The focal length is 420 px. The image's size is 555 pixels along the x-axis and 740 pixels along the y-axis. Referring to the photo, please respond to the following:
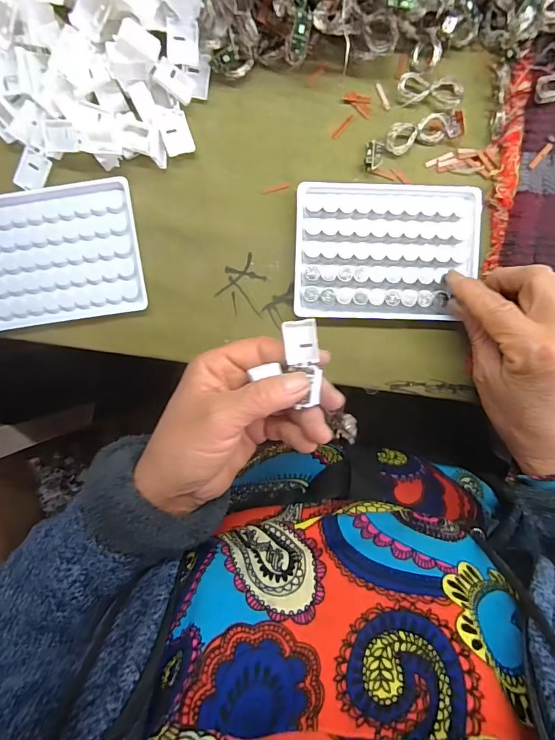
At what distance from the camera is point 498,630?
234mm

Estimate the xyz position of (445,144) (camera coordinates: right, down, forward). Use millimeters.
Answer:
(122, -164, 308)

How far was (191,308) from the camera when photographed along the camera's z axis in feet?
1.026

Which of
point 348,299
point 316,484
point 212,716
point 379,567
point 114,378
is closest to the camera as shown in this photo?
point 212,716

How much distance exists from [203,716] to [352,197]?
1.035 ft

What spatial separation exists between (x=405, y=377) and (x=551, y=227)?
0.475 ft

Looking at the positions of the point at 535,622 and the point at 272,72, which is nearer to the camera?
the point at 535,622

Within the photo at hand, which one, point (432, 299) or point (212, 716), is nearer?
point (212, 716)

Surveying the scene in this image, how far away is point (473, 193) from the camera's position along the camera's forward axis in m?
0.302

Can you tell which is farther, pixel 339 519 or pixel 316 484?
pixel 316 484

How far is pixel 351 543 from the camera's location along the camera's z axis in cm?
28.4

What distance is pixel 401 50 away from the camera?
0.302 meters

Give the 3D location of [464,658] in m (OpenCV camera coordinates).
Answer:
(0.091, 0.140, 0.205)

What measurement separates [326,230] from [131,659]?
0.281 m

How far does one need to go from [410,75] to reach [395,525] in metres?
0.313

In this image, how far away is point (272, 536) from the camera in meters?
0.313

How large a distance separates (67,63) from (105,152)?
0.179 feet

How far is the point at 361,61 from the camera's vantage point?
302 millimetres

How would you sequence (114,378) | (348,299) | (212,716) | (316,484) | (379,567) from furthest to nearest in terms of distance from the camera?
(114,378) > (316,484) > (348,299) > (379,567) > (212,716)

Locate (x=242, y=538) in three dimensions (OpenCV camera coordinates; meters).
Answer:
(-0.026, 0.127, 0.320)

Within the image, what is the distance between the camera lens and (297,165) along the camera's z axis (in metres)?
0.307

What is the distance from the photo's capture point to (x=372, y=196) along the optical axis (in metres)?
0.300

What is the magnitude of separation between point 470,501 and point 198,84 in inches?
16.79
